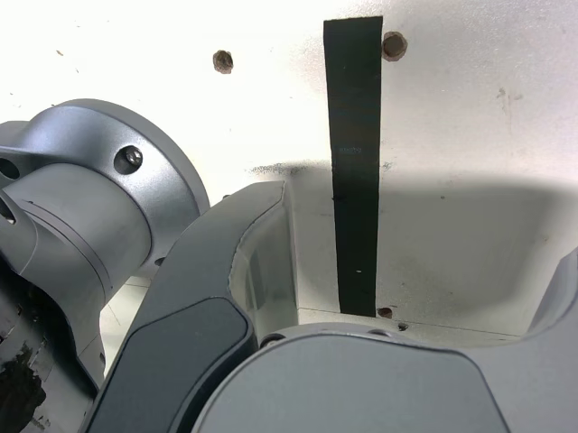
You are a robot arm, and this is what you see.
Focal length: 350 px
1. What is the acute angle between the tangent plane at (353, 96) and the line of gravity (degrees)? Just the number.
89
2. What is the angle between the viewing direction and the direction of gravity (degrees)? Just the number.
38
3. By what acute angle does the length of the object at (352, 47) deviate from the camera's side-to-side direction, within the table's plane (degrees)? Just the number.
83
